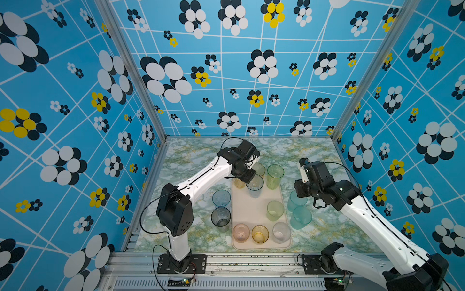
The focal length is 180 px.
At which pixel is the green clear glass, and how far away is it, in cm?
(279, 171), 90.7 cm
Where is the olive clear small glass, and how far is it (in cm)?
(260, 234), 82.6 cm
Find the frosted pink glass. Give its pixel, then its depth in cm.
(241, 232), 83.1 cm
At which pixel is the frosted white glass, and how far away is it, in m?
(281, 233), 0.824 m
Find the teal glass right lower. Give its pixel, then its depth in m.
(300, 218), 0.866 m
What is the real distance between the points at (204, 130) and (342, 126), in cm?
91.5
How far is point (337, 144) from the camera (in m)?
1.241
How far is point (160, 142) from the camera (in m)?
1.264
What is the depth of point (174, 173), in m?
1.051
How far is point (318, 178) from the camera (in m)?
0.572
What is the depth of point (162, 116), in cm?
114.0
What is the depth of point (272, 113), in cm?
113.2
